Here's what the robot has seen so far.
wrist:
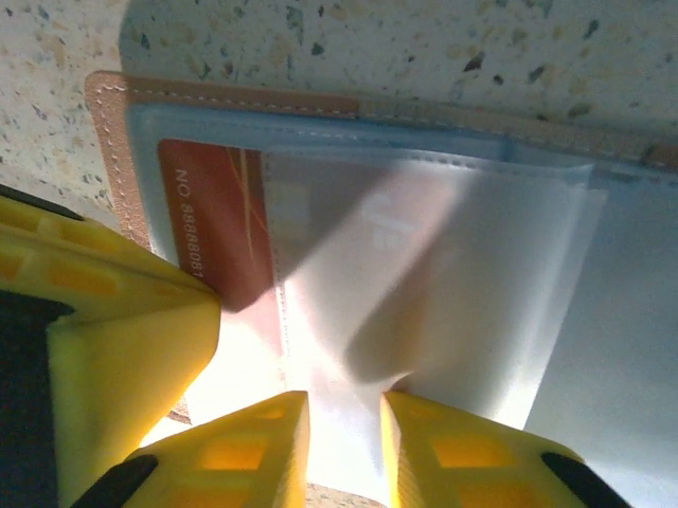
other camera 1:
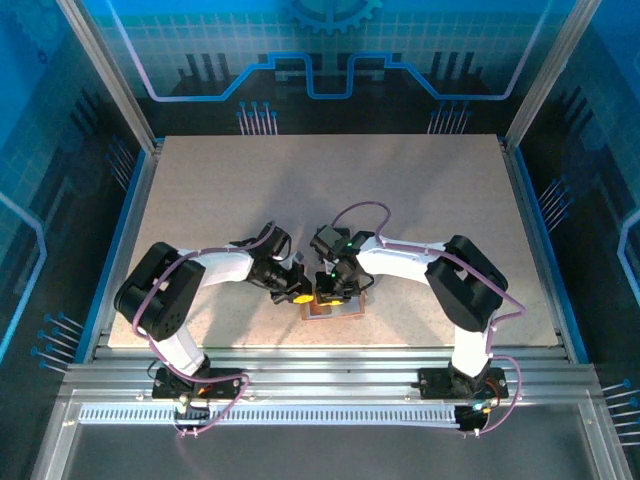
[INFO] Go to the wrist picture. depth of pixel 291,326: 0.096 metres
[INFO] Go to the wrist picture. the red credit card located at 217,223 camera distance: 0.085 metres
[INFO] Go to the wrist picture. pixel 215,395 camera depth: 0.120 metres
